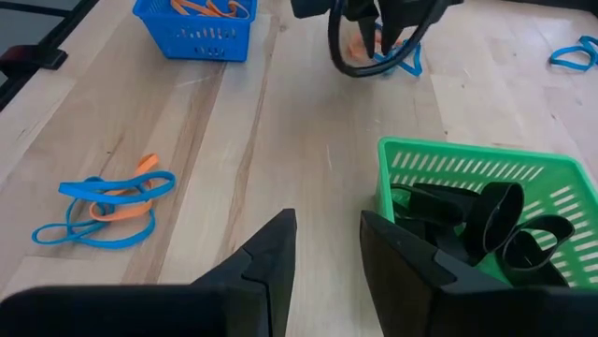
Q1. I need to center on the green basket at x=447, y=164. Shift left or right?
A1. Right.

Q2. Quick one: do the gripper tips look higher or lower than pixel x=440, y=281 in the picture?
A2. Higher.

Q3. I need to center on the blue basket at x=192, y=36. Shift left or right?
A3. Left.

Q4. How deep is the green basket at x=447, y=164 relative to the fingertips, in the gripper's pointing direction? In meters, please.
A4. 0.122 m.

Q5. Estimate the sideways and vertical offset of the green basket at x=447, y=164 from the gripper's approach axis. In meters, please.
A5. Right: 0.101 m, down: 0.021 m.

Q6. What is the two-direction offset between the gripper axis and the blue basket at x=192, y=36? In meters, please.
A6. Left: 0.120 m, up: 0.074 m.

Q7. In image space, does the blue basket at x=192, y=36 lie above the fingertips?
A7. Yes.

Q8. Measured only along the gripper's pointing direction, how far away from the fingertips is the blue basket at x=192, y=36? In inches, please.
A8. 9.1 in.

